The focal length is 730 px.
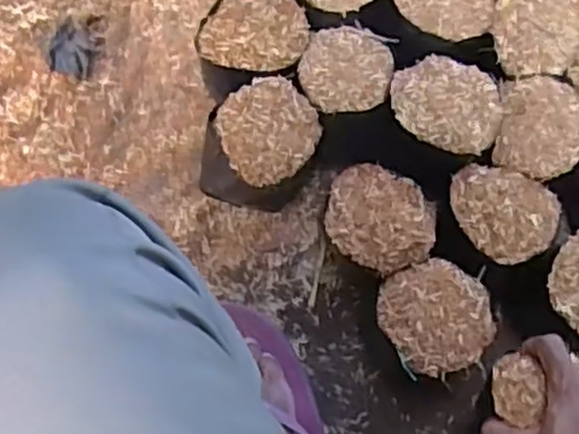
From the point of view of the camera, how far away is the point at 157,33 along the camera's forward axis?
74.3cm

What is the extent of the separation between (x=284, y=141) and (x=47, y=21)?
301mm

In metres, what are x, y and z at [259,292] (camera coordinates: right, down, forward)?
(-0.028, 0.072, 0.699)

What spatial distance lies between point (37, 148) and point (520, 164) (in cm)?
45.2

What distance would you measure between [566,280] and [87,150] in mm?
457

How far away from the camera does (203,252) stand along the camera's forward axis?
702mm

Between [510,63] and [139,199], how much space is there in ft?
1.198

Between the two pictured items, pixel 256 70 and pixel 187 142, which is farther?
pixel 187 142

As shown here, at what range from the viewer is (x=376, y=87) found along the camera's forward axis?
63.6cm

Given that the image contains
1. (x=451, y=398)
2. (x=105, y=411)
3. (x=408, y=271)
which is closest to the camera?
(x=105, y=411)

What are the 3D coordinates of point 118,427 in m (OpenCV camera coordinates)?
(-0.053, 0.066, 0.227)

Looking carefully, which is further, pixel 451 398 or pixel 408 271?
pixel 451 398

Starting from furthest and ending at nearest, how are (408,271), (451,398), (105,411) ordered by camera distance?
(451,398) > (408,271) > (105,411)

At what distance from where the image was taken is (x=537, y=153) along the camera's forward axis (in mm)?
625

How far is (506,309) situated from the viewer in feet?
2.344

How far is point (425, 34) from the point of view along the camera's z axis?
63.5cm

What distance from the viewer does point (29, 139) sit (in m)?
0.712

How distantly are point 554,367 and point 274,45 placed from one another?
0.344 m

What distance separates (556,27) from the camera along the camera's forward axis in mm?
660

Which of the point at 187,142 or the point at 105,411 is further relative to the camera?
the point at 187,142

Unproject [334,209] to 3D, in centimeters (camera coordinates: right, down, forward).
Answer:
(3.8, -0.7, 61.8)

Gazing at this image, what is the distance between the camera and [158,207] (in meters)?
0.704

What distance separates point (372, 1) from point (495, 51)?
0.383 ft
